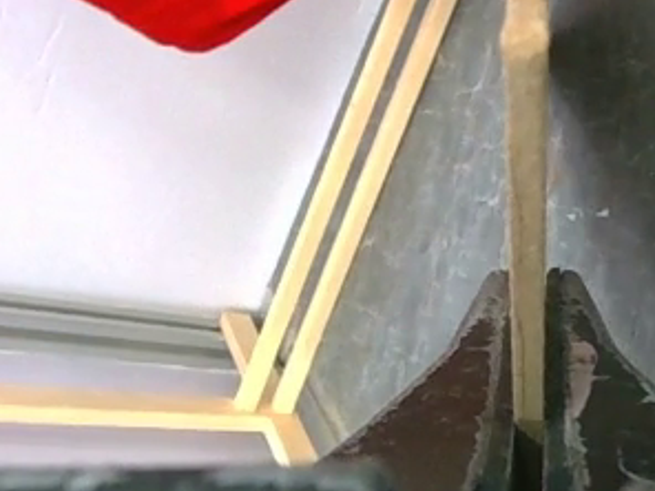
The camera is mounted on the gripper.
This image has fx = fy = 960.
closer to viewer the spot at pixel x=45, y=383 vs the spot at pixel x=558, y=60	the spot at pixel x=558, y=60
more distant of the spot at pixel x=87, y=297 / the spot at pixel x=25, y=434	the spot at pixel x=87, y=297
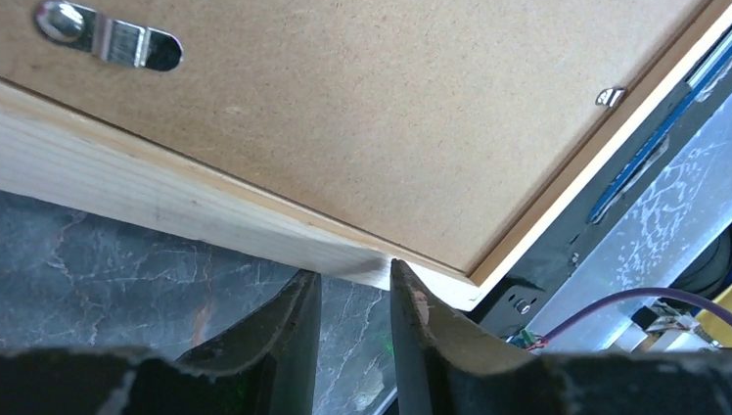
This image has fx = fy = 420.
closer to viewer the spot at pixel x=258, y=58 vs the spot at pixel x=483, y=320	the spot at pixel x=258, y=58
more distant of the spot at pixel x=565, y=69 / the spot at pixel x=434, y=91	the spot at pixel x=565, y=69
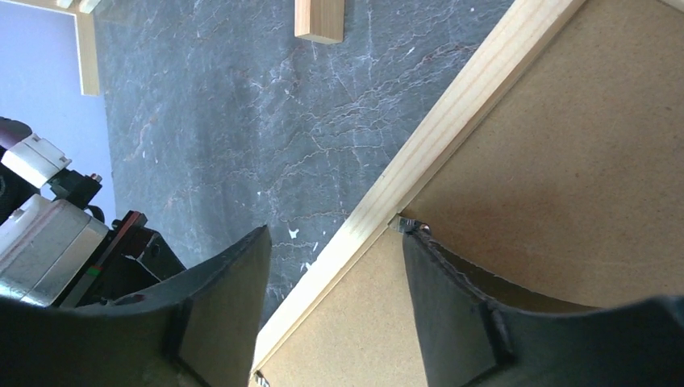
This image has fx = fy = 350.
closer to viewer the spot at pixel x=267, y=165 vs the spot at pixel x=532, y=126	the spot at pixel x=532, y=126
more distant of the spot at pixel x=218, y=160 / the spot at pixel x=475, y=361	the spot at pixel x=218, y=160
